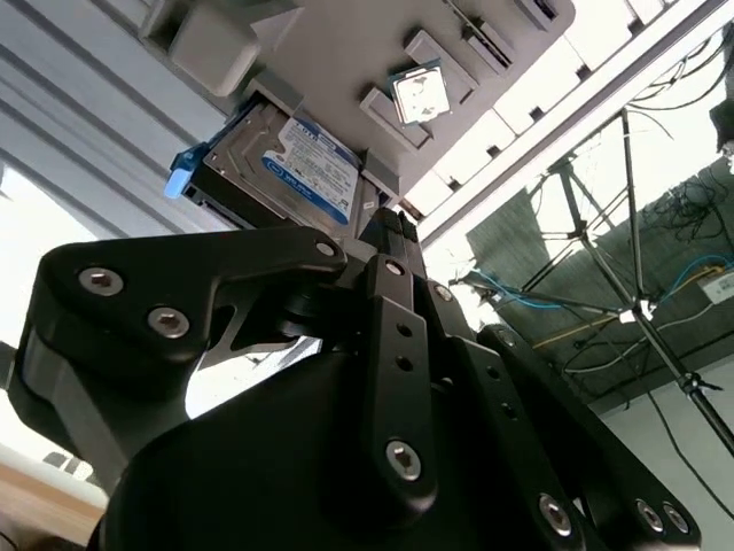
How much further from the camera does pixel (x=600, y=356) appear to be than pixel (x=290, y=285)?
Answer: 143.4 cm
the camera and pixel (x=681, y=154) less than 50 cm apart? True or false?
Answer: false
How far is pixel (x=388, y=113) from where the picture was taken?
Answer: 32.7 cm
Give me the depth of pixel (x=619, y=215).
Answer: 127.5 cm
